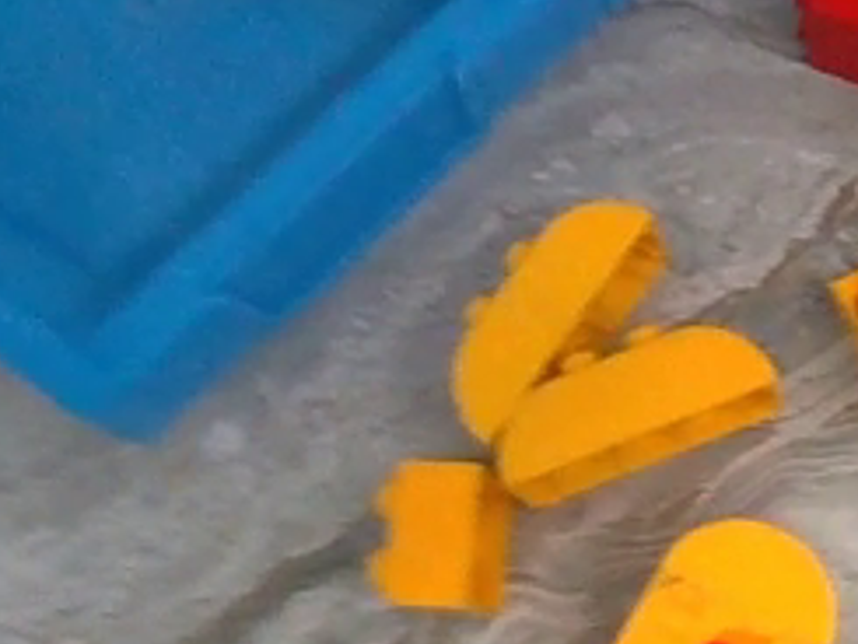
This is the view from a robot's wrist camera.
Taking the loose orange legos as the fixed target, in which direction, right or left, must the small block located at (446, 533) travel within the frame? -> right
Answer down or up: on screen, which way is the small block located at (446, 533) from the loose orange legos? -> down
